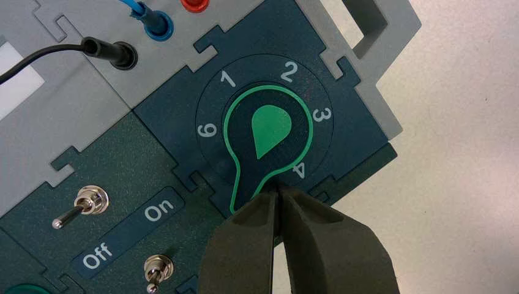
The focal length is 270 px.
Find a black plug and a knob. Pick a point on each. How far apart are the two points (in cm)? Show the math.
Black plug: pixel (110, 51), depth: about 11.2 cm
Knob: pixel (272, 122), depth: about 12.0 cm
Gap in the image plane: about 7.5 cm
Depth gap = 12.0 - 11.2 = 0.8 cm
Distance = sqrt(gap in the image plane^2 + depth gap^2) = sqrt(7.5^2 + 0.8^2) = 7.5 cm
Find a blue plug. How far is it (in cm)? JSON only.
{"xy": [152, 21], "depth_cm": 11.4}
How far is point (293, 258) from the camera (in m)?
0.111
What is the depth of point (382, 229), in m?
0.254
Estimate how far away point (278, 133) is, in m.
0.121
